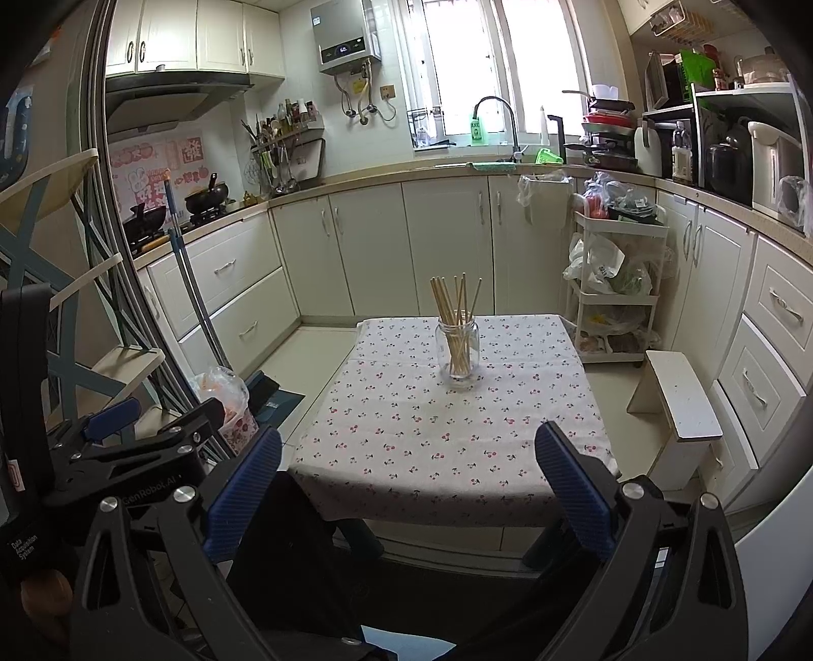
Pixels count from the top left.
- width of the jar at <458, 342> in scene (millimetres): 82
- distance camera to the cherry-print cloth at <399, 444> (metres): 0.49
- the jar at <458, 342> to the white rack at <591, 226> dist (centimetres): 71
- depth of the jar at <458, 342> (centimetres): 58
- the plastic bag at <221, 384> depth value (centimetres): 83
